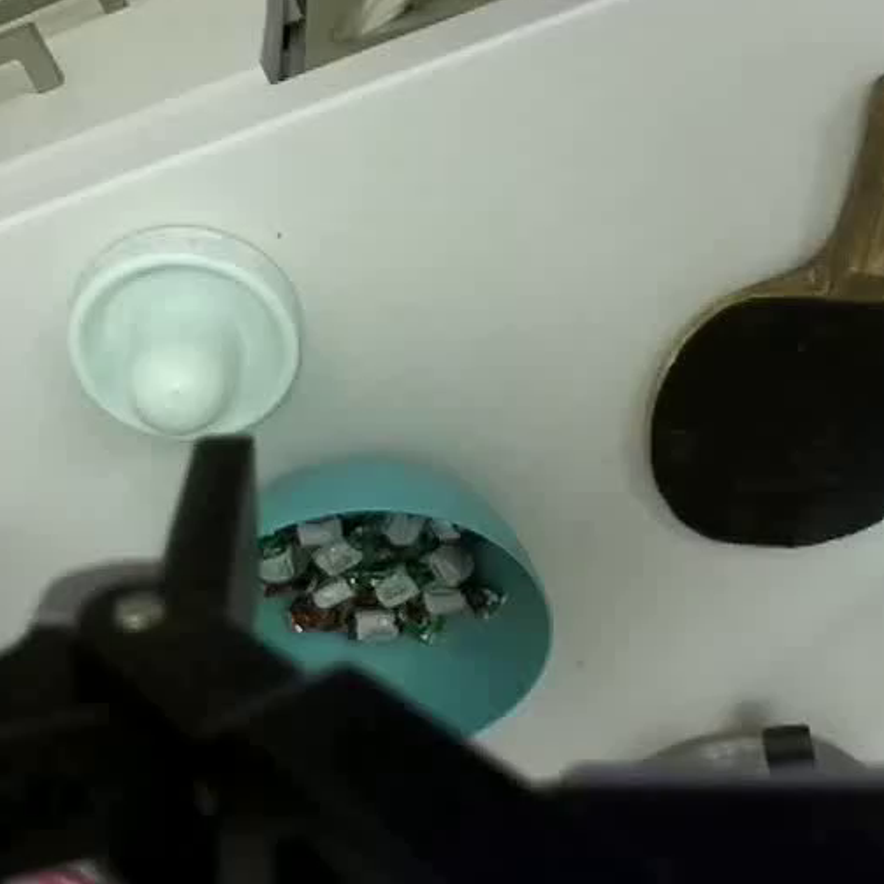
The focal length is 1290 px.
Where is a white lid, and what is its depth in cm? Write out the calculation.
Pixel: (187, 334)
Edge pixels: (69, 333), (299, 333)
Size in the image = 299 − 69 = 230 px
Physical size ≈ 9.9 cm
Depth = focal length × physical size ÷ size in the image = 1290 × 9.9 ÷ 230 = 55.5 cm
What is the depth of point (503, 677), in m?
0.65
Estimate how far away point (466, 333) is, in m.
0.59
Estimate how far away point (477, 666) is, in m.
0.67
